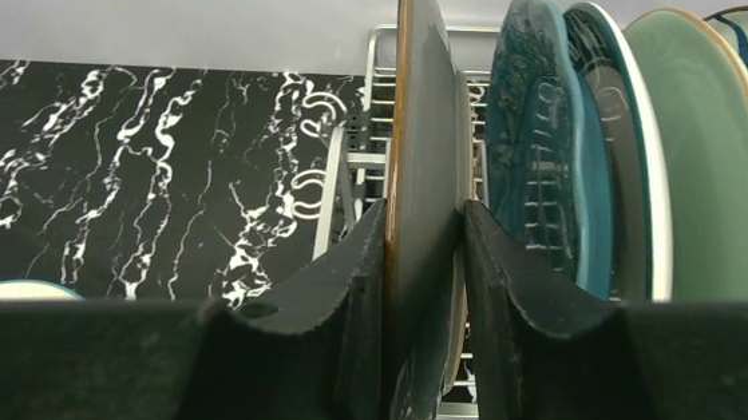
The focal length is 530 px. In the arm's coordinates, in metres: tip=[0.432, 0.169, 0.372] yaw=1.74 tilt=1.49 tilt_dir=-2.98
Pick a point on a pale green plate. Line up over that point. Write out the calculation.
Pale green plate: at (724, 179)
Where the gripper would land: (427, 213)
Offset right in the picture ≈ 0.097 m
Offset up in the picture ≈ 0.018 m
Picture right, in the arm's axes = (cos(yaw), sin(yaw)) = (cos(1.74), sin(1.74)) = (-0.168, 0.986)
Picture up, in the arm's axes = (-sin(yaw), cos(yaw)) = (-0.986, -0.168)
Move = offset right × picture right + offset up × picture up = 0.097 × (-0.168, 0.986) + 0.018 × (-0.986, -0.168) = (-0.034, 0.093) m
Target = tip + move = (0.432, 0.169) + (-0.034, 0.093) = (0.398, 0.262) m
Distance to move = √((-0.034)² + 0.093²) = 0.099 m
Lined up before the move (within 0.02 m)? 0.099 ≥ 0.02, so no
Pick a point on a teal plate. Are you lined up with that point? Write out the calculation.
Teal plate: at (576, 242)
Where the gripper would land: (427, 213)
Offset right in the picture ≈ 0.042 m
Offset up in the picture ≈ -0.008 m
Picture right, in the arm's axes = (cos(yaw), sin(yaw)) = (cos(1.74), sin(1.74)) = (-0.168, 0.986)
Picture up, in the arm's axes = (-sin(yaw), cos(yaw)) = (-0.986, -0.168)
Move = offset right × picture right + offset up × picture up = 0.042 × (-0.168, 0.986) + (-0.008) × (-0.986, -0.168) = (0.001, 0.043) m
Target = tip + move = (0.432, 0.169) + (0.001, 0.043) = (0.433, 0.212) m
Distance to move = √(0.001² + 0.043²) = 0.043 m
Lined up (within 0.02 m)? 0.043 ≥ 0.02, so no
